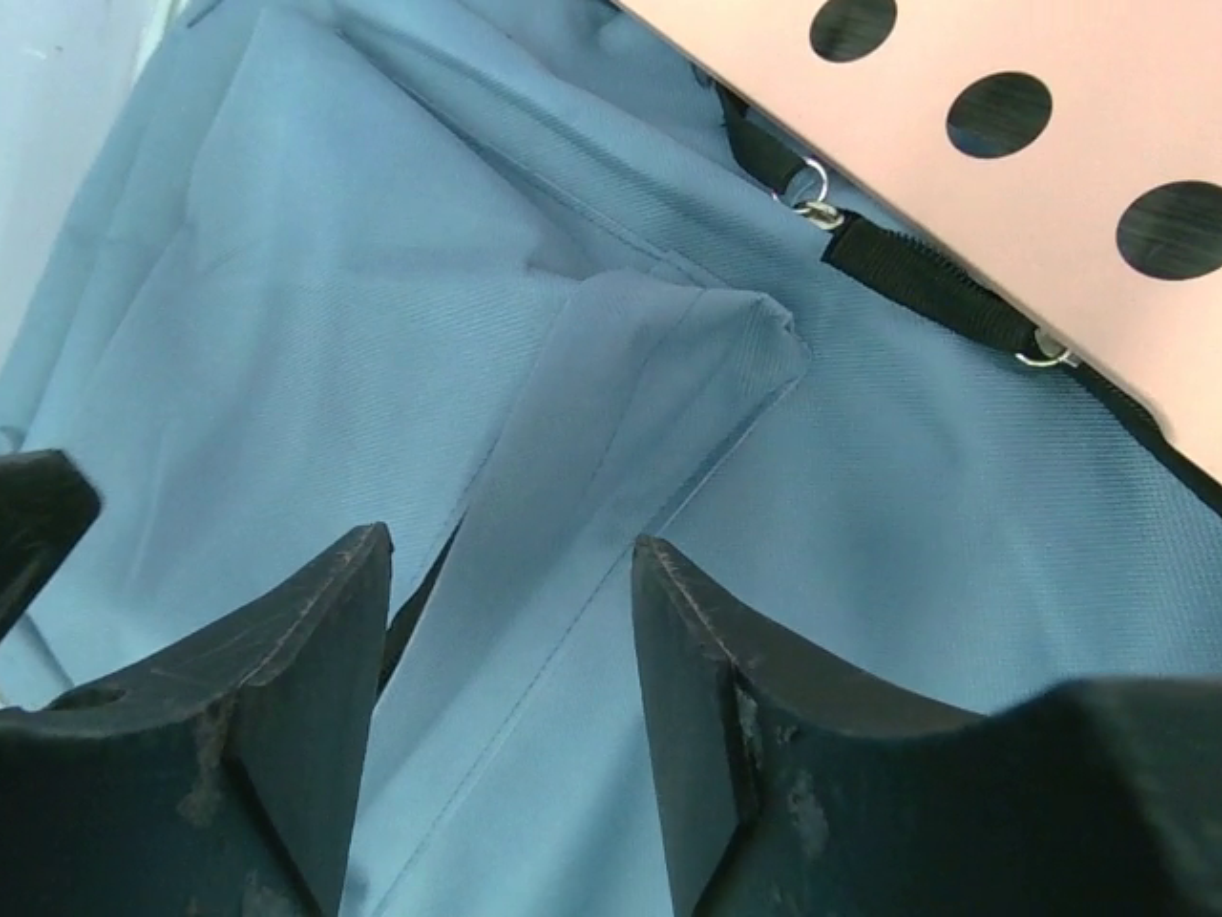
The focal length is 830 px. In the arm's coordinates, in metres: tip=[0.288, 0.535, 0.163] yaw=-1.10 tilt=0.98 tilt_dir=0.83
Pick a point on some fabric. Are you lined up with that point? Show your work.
Fabric: at (436, 297)
Going straight down, the gripper lands at: (631, 532)
Gap right in the picture ≈ -0.038 m
Gap up in the picture ≈ 0.056 m
Picture right, in the arm's axes = (cos(yaw), sin(yaw)) = (cos(-1.10), sin(-1.10)) = (0.454, -0.891)
Picture up, in the arm's axes = (-sin(yaw), cos(yaw)) = (0.891, 0.454)
Move = gap right · picture right + gap up · picture up = -0.038 · (0.454, -0.891) + 0.056 · (0.891, 0.454) = (0.033, 0.059) m
Goal = tip + move = (0.288, 0.535) + (0.033, 0.059) = (0.321, 0.594) m
Length of the move = √(0.033² + 0.059²) = 0.068 m
Lined up (within 0.02 m)? 0.068 ≥ 0.02, so no
